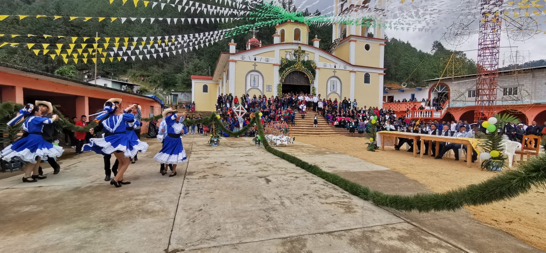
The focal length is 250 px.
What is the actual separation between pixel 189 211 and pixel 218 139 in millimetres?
8597

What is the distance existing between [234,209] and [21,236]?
8.08ft

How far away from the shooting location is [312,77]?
2475 cm

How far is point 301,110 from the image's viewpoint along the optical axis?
21.3 m

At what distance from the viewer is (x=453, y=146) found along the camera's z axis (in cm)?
863

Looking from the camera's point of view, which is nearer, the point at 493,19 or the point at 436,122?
the point at 493,19

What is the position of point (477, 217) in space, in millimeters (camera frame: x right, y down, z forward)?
(2936, 1305, 3551)

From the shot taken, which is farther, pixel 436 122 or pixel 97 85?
pixel 436 122

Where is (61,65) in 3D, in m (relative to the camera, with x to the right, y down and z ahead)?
(-36.77, -10.65, 43.12)

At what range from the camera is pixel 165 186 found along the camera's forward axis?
4922mm

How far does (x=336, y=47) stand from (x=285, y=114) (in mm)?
14382

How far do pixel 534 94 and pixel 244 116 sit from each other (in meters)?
25.0

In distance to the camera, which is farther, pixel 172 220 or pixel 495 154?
pixel 495 154

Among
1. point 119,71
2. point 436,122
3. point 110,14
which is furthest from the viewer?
point 119,71

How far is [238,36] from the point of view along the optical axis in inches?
1882

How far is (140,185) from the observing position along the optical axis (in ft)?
16.4

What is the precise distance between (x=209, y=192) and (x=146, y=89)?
43488 millimetres

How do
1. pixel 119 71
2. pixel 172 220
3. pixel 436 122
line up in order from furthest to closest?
pixel 119 71 > pixel 436 122 > pixel 172 220

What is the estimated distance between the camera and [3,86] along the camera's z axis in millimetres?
8523

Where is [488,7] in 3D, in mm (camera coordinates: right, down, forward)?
(4036, -2236, 4648)

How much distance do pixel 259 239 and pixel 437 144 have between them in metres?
9.03

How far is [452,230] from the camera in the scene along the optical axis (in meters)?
3.09

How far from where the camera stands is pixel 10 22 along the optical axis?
95.9 ft
